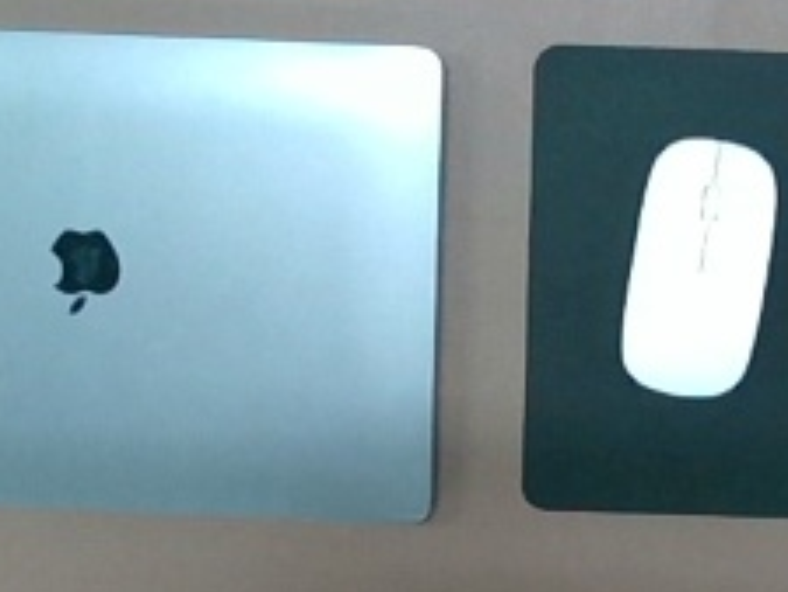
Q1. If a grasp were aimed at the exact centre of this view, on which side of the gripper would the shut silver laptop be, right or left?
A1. Left

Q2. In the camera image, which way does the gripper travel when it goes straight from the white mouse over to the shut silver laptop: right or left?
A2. Left

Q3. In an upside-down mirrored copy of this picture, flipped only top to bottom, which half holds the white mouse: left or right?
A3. Right

